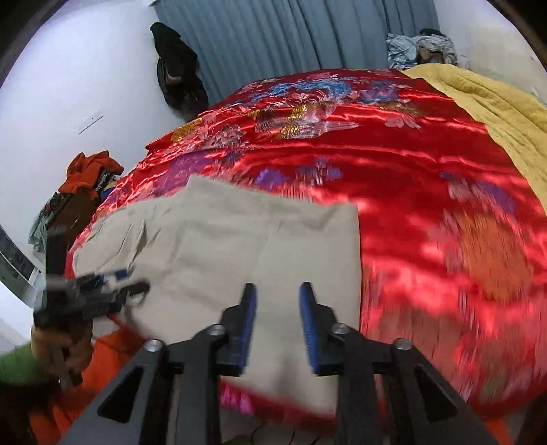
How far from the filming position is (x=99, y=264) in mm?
298

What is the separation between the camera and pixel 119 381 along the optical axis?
0.044m

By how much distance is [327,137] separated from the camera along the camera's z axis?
0.384m

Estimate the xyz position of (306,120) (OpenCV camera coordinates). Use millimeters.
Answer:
(89, -281, 468)

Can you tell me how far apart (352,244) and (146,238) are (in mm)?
300

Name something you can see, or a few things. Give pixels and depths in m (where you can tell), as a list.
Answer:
- blue-grey curtain (274, 38)
- dark garment (178, 74): 1.759 m
- pants (212, 253): 0.240 m
- yellow blanket (496, 103)
- red cover (427, 223): 0.189 m

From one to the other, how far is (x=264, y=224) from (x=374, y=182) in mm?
160

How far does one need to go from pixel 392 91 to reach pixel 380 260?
711 millimetres

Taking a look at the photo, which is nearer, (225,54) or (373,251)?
(373,251)

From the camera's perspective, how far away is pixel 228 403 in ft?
0.441

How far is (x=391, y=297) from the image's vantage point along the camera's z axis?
156 mm

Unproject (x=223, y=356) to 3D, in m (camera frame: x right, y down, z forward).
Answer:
(-0.018, 0.046, 0.068)

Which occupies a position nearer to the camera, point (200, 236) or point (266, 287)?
point (266, 287)

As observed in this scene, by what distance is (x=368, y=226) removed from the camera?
0.704ft

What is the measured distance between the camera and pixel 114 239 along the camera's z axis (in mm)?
333

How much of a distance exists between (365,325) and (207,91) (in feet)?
9.975

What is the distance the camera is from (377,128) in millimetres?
369

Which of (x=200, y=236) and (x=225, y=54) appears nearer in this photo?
(x=200, y=236)
